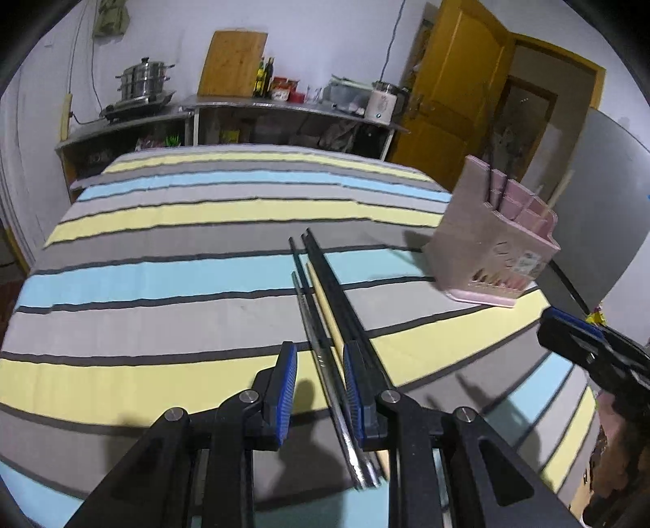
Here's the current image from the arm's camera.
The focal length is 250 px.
Input: Estimate how far from the lens the spot at (x=211, y=446) is. Measure in cm. Leave out the unit.
Output: 5.4
Input: Guess how far the spot at (x=529, y=345) is from the lens. Measure in cm. Leave out the unit.
Output: 22.6
Input: Checking: how far is the spot at (x=282, y=367) from my camera right now? Measure in cm. Leave out the unit.
Output: 9.7
Input: Tell me the distance between the camera and the spot at (x=443, y=336). Measure in cm. Leave out the unit.
Output: 20.9
Input: does the spot at (x=173, y=187) exceed 66 centimetres in distance from the camera
True or false?
Output: False.
Input: Pick the nearer of the spot at (x=457, y=344) and the spot at (x=206, y=102).
Output: spot at (x=457, y=344)
